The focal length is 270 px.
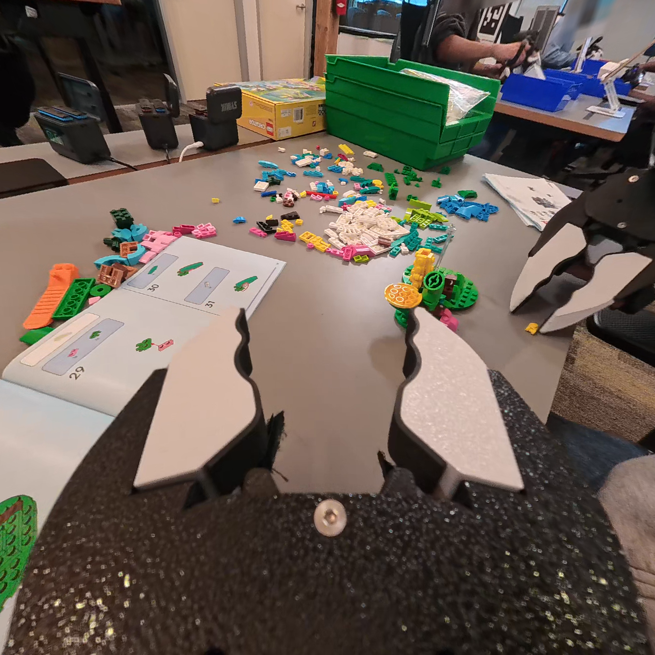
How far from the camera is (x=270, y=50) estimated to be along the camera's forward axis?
373.3 centimetres

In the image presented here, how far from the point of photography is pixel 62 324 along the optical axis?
0.213m

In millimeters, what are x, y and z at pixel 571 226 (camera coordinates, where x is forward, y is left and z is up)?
(256, -228, 94)

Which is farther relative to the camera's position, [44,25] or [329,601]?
[44,25]

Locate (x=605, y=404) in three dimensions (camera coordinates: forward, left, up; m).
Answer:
(1.072, -1.084, -0.300)

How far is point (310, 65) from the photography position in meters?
4.297

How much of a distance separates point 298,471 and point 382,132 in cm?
61.4

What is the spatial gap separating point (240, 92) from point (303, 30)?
521.2cm

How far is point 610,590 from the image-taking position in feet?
0.147

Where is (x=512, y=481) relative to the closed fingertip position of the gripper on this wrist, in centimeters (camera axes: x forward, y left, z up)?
(-8.5, -4.0, -4.2)

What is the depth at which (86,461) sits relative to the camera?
0.203 ft

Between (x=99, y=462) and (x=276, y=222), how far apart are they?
329 millimetres

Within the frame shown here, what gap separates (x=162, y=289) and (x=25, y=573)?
244 mm

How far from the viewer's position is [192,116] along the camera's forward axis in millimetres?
458

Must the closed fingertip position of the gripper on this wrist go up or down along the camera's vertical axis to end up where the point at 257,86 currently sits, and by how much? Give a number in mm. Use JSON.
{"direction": "up", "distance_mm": 517}

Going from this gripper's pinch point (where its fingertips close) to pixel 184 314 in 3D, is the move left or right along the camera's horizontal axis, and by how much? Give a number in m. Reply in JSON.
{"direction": "left", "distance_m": 0.123}

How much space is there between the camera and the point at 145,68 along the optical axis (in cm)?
298.7

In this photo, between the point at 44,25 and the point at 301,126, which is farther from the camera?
the point at 44,25

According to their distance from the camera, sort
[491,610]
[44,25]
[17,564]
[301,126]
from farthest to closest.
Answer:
[44,25]
[301,126]
[17,564]
[491,610]

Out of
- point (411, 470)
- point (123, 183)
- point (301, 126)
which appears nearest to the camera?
point (411, 470)

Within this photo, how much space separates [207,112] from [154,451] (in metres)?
0.554

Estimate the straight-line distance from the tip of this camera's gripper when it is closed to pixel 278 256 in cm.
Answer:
18.6

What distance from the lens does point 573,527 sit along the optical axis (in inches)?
2.04

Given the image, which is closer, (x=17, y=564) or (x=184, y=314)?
(x=17, y=564)

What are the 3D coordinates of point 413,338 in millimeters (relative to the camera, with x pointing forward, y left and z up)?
(102, -32, -4)

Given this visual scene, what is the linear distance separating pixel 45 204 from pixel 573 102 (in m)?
2.481

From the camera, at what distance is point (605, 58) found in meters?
4.012
